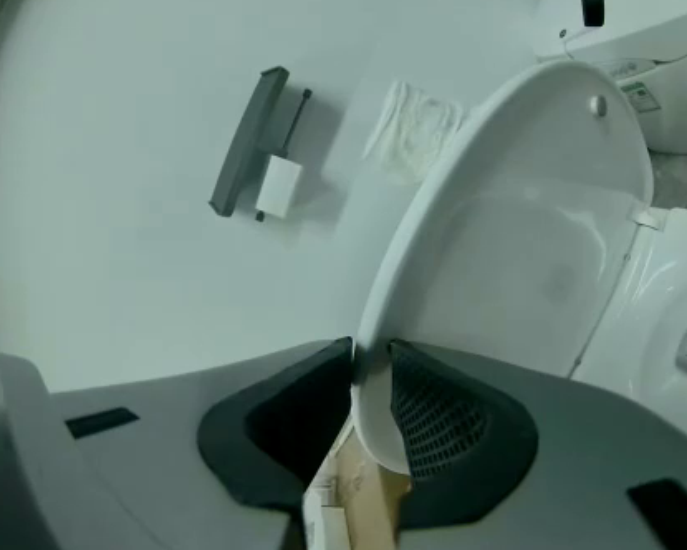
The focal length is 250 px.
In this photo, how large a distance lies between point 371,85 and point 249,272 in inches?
18.84

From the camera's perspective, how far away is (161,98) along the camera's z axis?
41.1 cm

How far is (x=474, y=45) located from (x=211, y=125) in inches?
24.86

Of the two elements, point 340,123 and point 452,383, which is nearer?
point 452,383

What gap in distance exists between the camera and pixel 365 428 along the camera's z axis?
0.464 ft

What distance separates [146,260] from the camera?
1.715 ft

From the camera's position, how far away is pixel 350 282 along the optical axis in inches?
21.95

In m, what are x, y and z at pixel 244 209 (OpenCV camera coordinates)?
(-0.210, -0.130, 0.500)

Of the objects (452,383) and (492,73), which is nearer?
(452,383)

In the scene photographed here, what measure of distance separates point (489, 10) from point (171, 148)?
0.840m

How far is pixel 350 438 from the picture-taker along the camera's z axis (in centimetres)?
53.4

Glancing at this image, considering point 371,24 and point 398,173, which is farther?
point 371,24

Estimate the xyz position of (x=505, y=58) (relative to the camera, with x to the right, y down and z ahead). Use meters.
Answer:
(0.390, -0.514, 0.388)

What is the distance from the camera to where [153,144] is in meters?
0.443

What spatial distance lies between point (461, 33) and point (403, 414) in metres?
0.712

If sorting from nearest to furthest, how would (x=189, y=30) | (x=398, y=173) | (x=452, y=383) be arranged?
(x=452, y=383) < (x=398, y=173) < (x=189, y=30)

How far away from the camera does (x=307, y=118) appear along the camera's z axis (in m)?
0.447

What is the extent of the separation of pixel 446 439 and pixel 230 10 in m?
0.749

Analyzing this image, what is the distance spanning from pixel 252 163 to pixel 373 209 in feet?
0.844

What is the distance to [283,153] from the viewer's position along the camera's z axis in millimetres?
435

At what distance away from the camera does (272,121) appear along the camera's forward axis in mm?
444

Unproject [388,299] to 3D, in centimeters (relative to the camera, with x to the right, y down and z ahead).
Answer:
(2.0, 1.1, 11.2)

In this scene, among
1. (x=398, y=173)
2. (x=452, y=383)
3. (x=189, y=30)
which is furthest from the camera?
(x=189, y=30)
